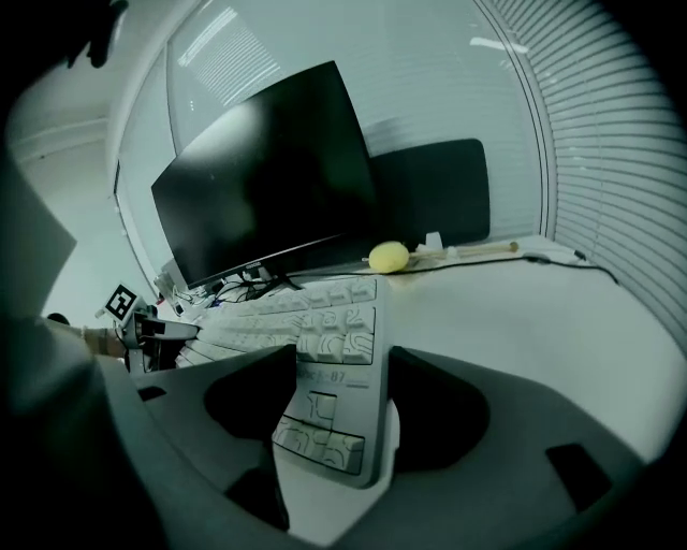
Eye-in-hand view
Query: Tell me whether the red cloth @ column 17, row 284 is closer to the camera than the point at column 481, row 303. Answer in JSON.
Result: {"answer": null}
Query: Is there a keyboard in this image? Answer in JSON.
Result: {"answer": true}
